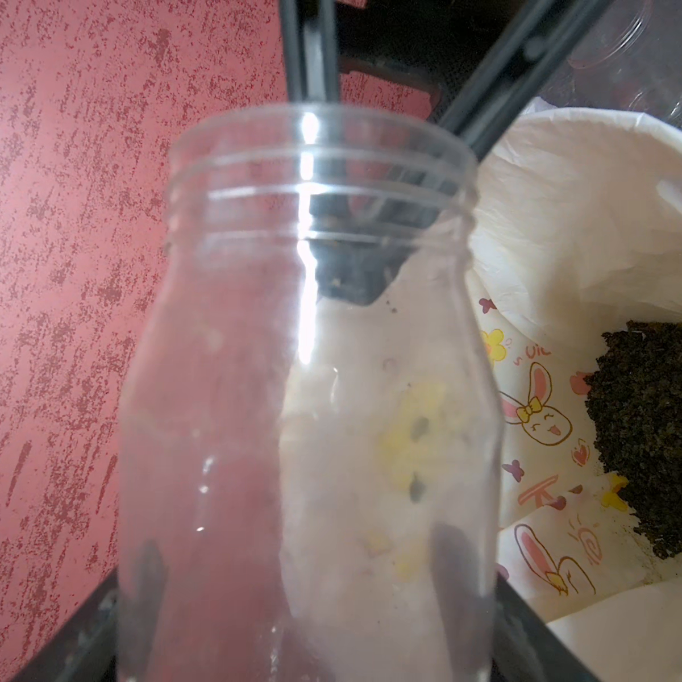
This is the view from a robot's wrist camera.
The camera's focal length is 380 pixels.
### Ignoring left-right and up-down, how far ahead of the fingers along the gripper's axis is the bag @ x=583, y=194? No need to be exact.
Around 6 in

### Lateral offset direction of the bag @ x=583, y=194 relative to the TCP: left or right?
Right

